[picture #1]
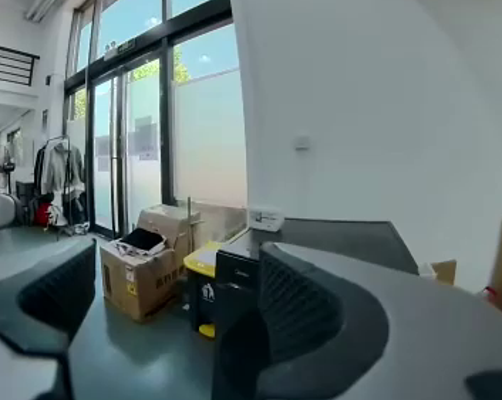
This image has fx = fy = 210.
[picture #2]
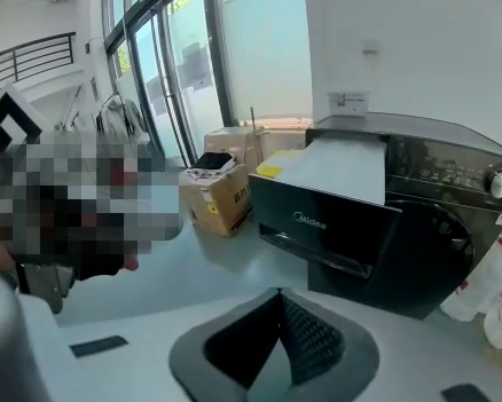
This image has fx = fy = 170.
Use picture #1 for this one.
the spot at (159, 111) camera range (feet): 6.4
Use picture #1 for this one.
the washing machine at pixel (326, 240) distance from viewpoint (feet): 2.7
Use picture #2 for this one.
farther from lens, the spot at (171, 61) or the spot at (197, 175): spot at (171, 61)
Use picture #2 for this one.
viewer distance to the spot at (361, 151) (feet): 1.0
